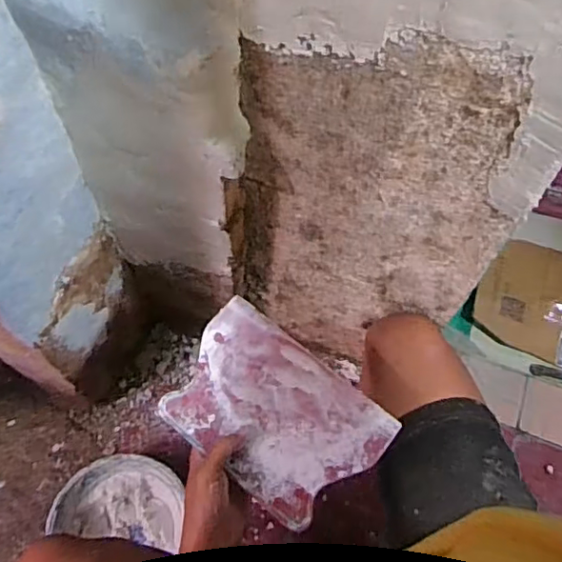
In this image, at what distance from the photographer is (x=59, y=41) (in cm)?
47.9

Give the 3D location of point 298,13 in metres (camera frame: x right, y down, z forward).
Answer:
(0.013, -0.202, 0.436)

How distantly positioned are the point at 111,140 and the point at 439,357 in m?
0.47

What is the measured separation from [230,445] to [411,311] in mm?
341

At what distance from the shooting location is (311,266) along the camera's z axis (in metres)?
0.78

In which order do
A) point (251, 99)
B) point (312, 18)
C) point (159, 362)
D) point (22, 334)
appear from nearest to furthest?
point (312, 18), point (251, 99), point (22, 334), point (159, 362)

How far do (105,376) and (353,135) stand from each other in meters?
0.66

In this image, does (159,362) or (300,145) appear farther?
(159,362)

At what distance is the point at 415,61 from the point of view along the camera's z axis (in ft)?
1.44

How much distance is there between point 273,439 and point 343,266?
10.29 inches

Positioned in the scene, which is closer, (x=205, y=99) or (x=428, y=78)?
(x=428, y=78)

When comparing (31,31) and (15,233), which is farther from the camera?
(15,233)

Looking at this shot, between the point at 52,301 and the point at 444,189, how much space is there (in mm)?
472

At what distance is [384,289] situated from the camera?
74.9 centimetres

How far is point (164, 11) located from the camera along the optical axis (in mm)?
455

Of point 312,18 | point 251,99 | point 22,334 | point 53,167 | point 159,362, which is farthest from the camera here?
point 159,362

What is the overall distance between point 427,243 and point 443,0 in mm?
289

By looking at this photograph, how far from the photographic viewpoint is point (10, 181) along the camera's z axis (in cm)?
53.4

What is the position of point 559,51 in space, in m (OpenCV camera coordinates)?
(0.190, -0.156, 0.394)

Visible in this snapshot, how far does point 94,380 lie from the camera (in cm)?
98.2

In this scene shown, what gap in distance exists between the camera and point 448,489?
652mm

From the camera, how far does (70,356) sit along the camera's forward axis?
812mm

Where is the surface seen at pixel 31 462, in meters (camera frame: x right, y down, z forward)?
(-0.405, 0.295, 0.936)
